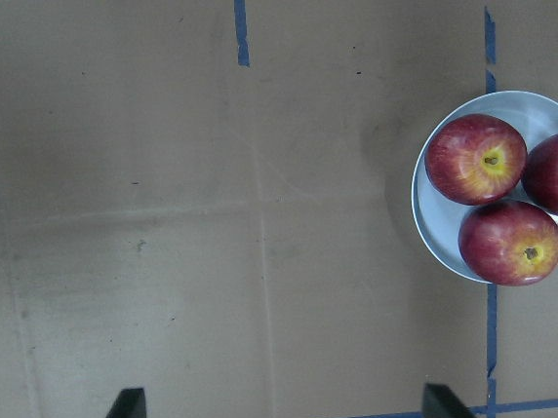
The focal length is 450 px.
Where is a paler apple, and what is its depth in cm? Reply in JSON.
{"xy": [476, 155], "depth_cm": 37.0}
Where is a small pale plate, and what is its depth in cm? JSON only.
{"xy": [531, 112], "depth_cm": 42.7}
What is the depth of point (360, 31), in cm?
42.3
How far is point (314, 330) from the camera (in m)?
0.463
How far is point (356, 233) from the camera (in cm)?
45.0
